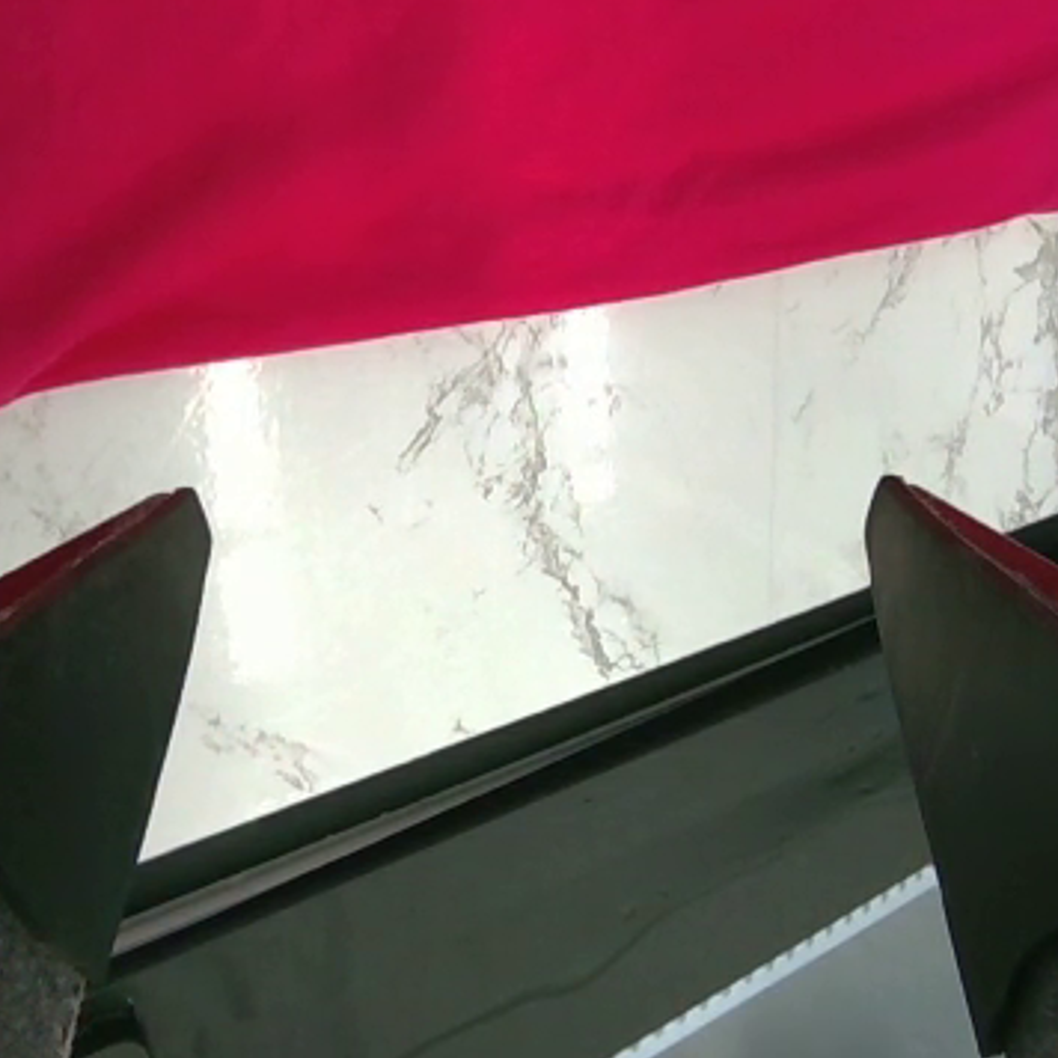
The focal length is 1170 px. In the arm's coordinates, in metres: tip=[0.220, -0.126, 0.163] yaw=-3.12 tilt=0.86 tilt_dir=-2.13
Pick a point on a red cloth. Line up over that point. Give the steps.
Red cloth: at (206, 1)
Spot straight below the gripper: (190, 341)
Offset right in the image ≈ 0.008 m
Offset up in the image ≈ 0.078 m
Image right, in the arm's axes = (cos(yaw), sin(yaw)) = (cos(-3.12), sin(-3.12)) = (-1.000, -0.022)
Image up, in the arm's axes = (-sin(yaw), cos(yaw)) = (0.022, -1.000)
Move = offset right × image right + offset up × image up = 0.008 × (-1.000, -0.022) + 0.078 × (0.022, -1.000) = (-0.006, -0.078) m
Goal = tip + move = (0.220, -0.126) + (-0.006, -0.078) = (0.214, -0.204) m
Length of the move = √((-0.006)² + (-0.078)²) = 0.078 m
Lined up before moving (within 0.02 m)? 0.078 ≥ 0.02, so no
